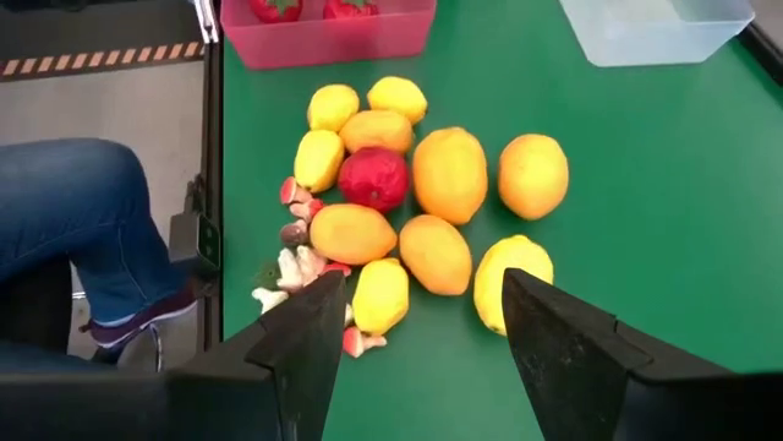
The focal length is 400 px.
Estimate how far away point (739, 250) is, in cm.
42.2
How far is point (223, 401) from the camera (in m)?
0.04
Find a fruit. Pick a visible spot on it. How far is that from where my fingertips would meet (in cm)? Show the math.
Where the fingertips would meet: pixel (428, 288), depth ≈ 10.9 cm
Fruit: pixel (433, 245), depth ≈ 35.6 cm
Ahead = object depth − fingertip depth = 35.6 − 10.9 = 24.7 cm
Right of the fingertips ≈ 2.9 cm
Down from the fingertips ≈ 0.4 cm
Distance = √(ahead² + right² + down²) = √(24.7² + 2.9² + 0.4²) = 24.9 cm
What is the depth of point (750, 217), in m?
0.44
